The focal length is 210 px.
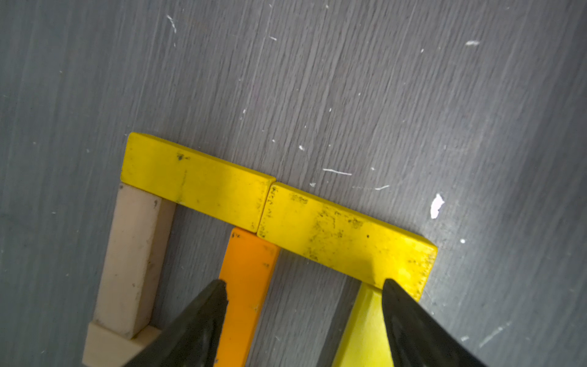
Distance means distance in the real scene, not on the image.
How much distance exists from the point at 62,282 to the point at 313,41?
236mm

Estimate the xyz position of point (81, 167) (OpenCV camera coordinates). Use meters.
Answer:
(-0.153, -0.006, 0.144)

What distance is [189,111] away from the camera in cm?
13.0

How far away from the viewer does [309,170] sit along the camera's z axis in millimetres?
121

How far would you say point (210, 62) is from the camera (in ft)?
0.41

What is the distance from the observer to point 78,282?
14.9cm

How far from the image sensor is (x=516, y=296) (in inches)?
4.26

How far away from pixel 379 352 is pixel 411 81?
0.13 meters

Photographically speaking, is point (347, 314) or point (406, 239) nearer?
point (406, 239)

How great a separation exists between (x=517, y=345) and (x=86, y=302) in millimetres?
274

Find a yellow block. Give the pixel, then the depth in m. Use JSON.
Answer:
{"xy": [343, 237], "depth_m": 0.106}

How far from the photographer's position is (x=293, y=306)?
12.6cm

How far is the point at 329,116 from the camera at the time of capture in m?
0.12

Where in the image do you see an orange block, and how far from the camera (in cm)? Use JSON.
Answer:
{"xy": [246, 286], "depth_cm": 11.5}

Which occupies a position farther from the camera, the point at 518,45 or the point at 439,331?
the point at 518,45

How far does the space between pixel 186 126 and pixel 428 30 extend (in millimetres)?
148

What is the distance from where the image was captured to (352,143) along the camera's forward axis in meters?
0.12

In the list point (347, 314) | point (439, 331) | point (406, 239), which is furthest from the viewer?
point (347, 314)

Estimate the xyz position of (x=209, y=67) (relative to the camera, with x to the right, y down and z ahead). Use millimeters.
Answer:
(-55, -63, 127)
